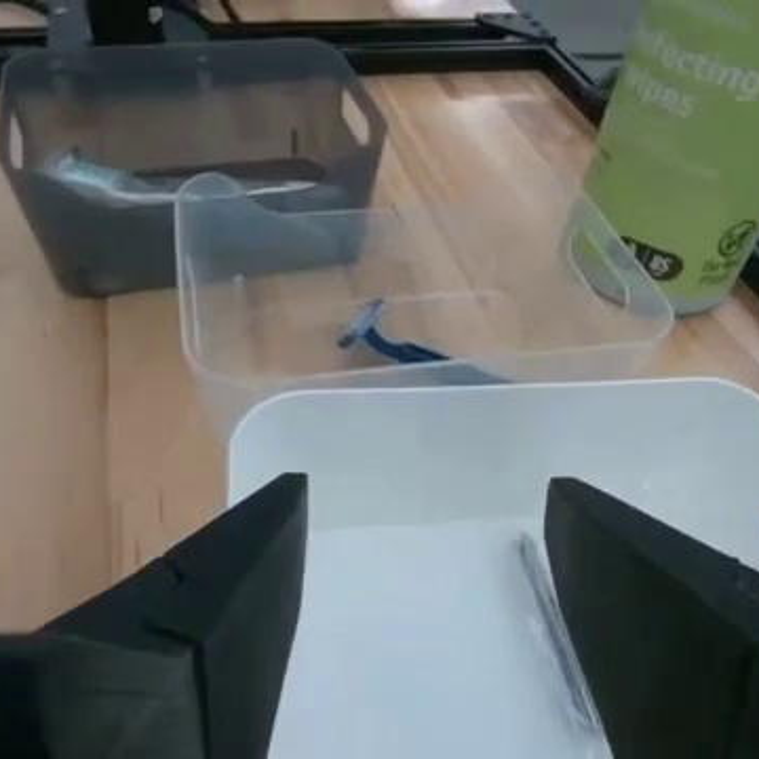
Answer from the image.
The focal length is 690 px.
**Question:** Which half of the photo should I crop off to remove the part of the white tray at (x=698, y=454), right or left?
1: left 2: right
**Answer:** 2

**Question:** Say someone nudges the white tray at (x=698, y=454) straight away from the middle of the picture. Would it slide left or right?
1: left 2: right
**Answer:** 2

